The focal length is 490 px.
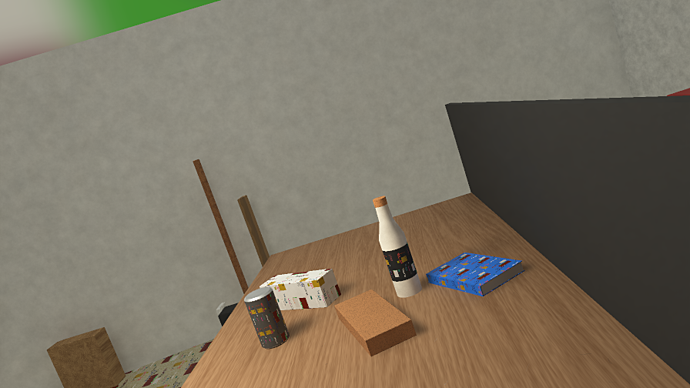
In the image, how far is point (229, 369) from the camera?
1.047 metres

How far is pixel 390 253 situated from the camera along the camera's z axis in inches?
43.06

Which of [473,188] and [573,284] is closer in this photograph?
[573,284]

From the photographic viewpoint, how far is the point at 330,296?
48.24 inches

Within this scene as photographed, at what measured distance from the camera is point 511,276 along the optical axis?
3.358ft

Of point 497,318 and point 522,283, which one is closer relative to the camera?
point 497,318

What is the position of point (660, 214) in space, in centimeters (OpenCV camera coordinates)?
(33.8, 2.2, 52.5)

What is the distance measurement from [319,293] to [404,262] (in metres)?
0.245

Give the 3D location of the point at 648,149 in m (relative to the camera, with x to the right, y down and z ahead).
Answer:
(0.314, -0.046, 0.507)

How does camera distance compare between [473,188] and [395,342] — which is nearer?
[395,342]

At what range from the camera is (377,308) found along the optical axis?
1014mm

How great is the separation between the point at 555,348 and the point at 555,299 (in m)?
0.161

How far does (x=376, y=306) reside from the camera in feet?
3.362

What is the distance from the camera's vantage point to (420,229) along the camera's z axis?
5.261 feet

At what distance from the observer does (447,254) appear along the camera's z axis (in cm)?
129.3

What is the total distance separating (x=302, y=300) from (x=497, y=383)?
63.3 centimetres

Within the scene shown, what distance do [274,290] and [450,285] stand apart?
1.536 feet
